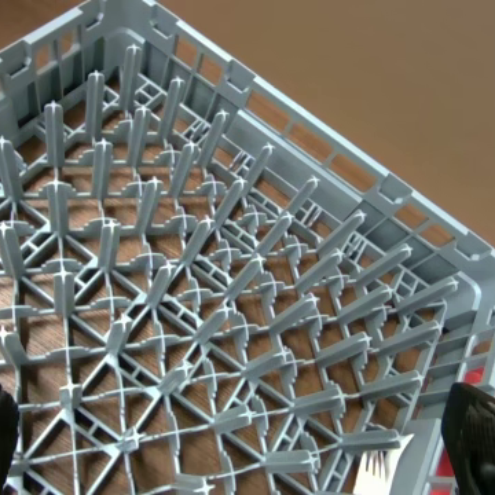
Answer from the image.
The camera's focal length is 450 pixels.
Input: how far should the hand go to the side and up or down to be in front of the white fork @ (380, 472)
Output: Right 13.0 centimeters, down 27.0 centimeters
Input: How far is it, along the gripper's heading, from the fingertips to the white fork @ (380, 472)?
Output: 18.8 centimeters
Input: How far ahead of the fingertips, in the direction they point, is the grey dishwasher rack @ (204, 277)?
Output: 30.1 centimeters
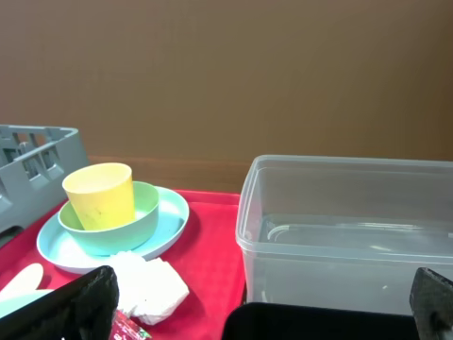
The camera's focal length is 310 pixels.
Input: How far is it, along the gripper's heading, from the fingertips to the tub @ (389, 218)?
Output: 28.0 centimeters
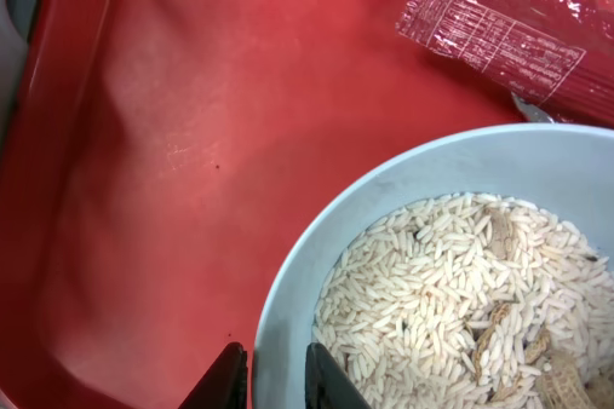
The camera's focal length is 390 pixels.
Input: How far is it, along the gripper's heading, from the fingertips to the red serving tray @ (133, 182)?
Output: 7.4 centimeters
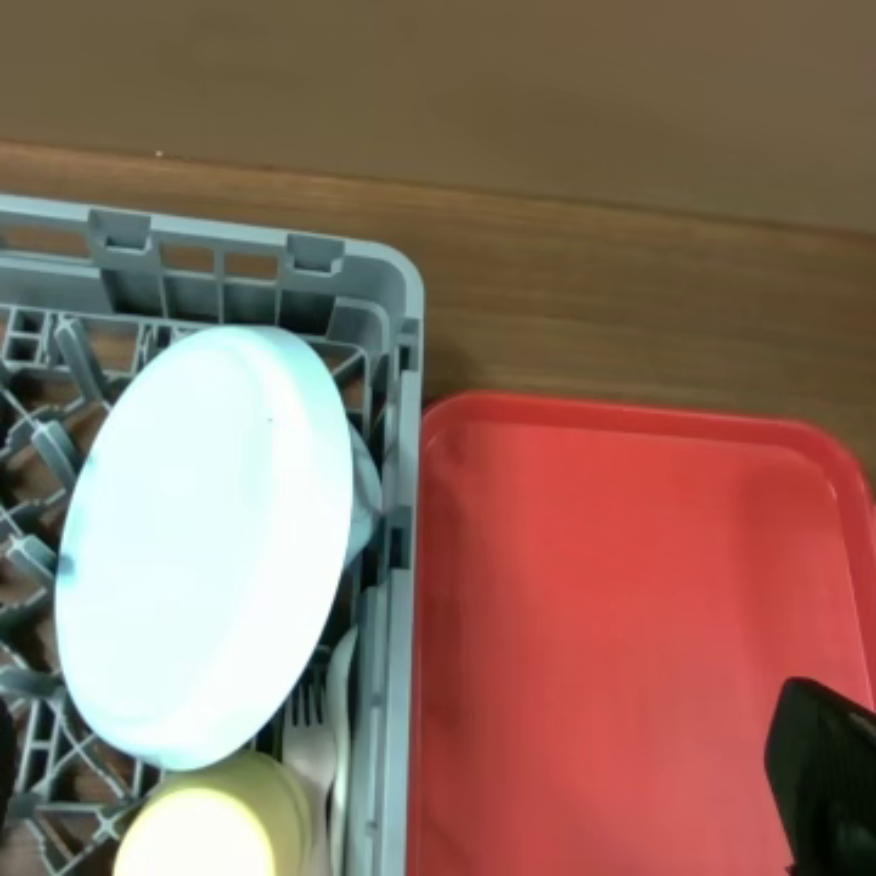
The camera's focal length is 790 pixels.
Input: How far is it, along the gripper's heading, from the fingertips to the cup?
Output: 12.1 centimeters
